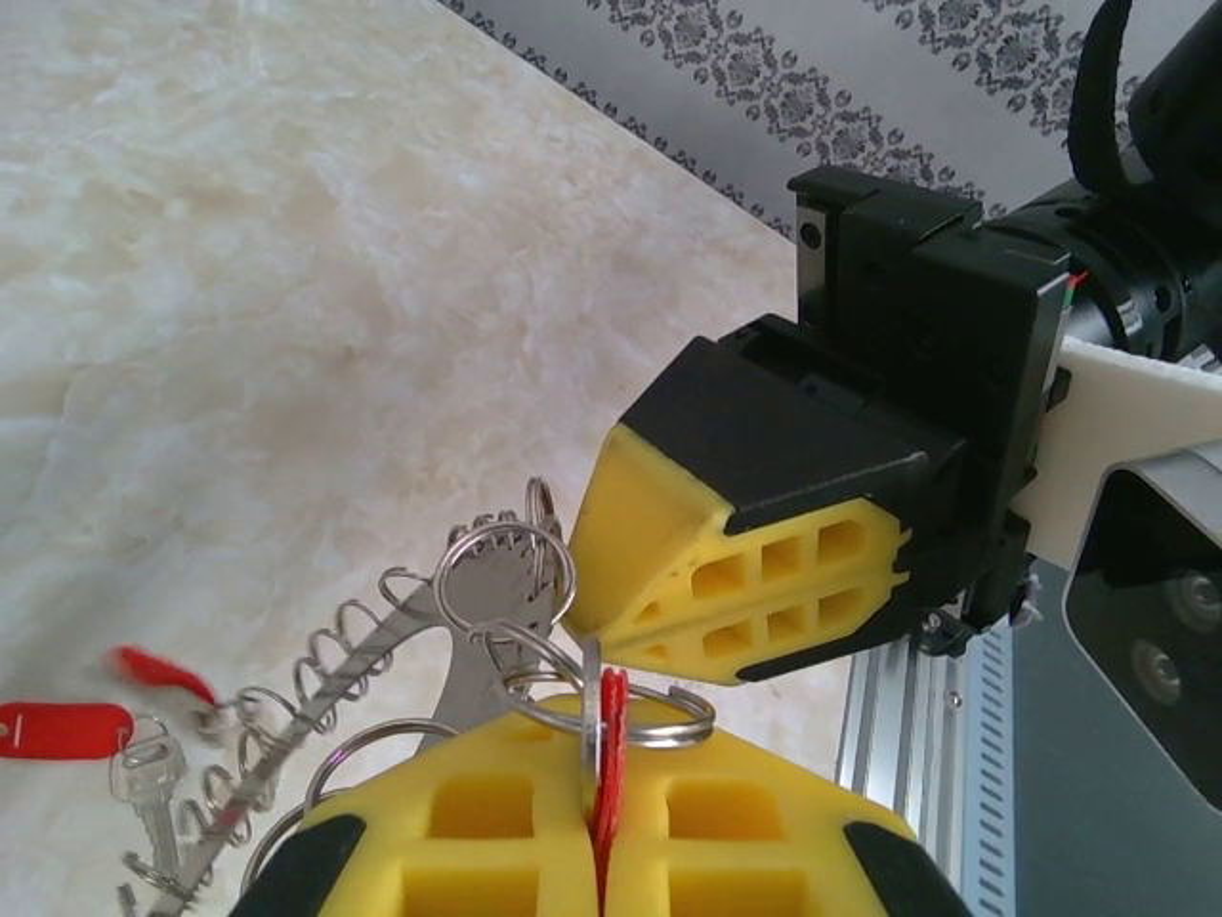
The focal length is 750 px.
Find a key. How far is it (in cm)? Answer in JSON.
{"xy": [149, 768], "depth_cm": 29.1}
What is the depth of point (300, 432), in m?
0.393
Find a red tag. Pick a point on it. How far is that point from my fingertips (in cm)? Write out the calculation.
Where the fingertips would meet: at (604, 739), depth ≈ 9.4 cm
Red tag: at (35, 730), depth ≈ 27.6 cm
Ahead = object depth - fingertip depth = 27.6 - 9.4 = 18.2 cm
Right of the fingertips ≈ -21.0 cm
Down from the fingertips ≈ 6.5 cm
Straight-line distance = √(ahead² + right² + down²) = √(18.2² + (-21.0)² + 6.5²) = 28.5 cm
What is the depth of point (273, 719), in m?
0.320
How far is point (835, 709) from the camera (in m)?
0.447
